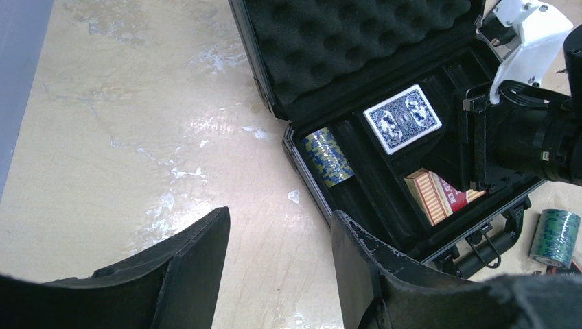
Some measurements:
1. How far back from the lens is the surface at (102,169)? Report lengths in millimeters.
About 356 mm
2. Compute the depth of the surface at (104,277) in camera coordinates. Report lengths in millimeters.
About 67 mm
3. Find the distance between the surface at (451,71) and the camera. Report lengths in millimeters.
About 418 mm
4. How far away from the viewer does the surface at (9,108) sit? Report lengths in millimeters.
About 358 mm
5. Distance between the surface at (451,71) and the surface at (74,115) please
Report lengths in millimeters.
About 506 mm
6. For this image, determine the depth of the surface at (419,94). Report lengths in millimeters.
About 397 mm
